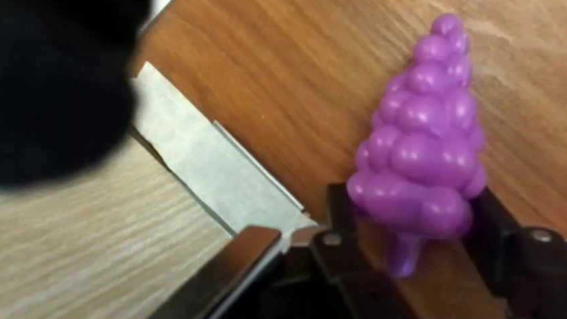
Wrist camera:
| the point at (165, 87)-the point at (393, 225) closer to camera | The point at (393, 225). |
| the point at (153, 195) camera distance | 7.8 inches. |
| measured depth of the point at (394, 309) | 3.5 inches. |
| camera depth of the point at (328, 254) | 4.7 inches. |
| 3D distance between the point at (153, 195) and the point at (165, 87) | 1.8 inches. |
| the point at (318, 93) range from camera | 7.7 inches. |
